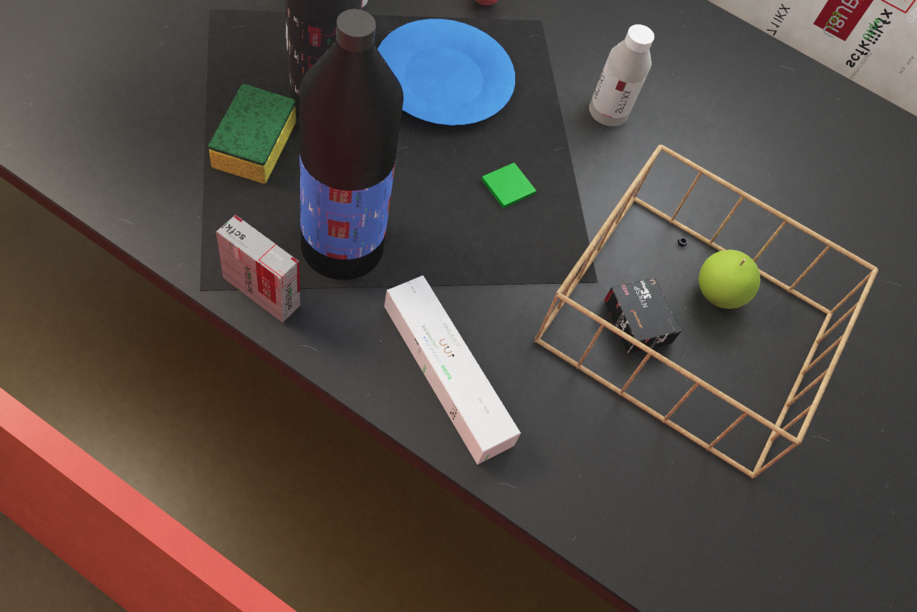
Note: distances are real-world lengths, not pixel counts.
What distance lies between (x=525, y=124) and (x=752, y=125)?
0.30 meters

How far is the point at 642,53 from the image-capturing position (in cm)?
101.2

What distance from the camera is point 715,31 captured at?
1.22 m

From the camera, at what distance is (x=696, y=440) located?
899mm

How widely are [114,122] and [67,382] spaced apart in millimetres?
792

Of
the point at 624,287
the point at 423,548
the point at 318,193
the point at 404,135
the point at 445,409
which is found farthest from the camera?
the point at 423,548

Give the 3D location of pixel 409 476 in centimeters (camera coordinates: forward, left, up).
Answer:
(163.4, 9.0, -31.2)

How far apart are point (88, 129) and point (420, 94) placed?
1.238 feet

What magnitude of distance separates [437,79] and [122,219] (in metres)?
0.40

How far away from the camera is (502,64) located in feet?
3.62

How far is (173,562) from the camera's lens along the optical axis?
61.4cm

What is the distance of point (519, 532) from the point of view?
840mm

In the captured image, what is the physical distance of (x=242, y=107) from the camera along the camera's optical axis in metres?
0.98

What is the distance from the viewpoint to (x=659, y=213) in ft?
3.40

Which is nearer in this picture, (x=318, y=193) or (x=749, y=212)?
(x=318, y=193)

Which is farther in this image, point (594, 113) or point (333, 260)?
point (594, 113)

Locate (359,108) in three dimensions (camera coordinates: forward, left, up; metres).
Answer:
(0.726, 0.080, 0.160)
